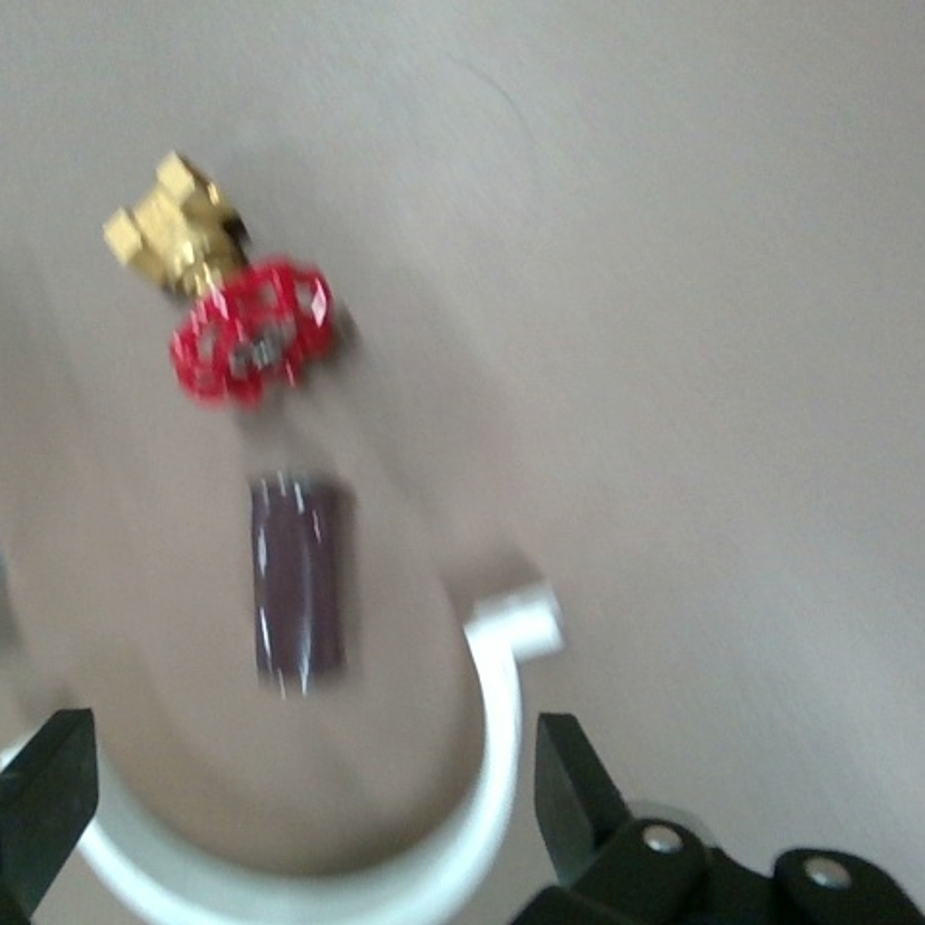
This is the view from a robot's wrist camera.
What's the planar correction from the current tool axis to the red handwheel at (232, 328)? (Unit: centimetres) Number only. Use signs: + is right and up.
-2.5, 9.7
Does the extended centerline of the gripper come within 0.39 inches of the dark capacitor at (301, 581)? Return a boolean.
False
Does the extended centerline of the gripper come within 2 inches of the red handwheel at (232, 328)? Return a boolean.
False
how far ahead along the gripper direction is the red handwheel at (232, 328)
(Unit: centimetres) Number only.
4.5
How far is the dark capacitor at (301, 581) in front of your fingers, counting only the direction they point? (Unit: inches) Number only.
2.5
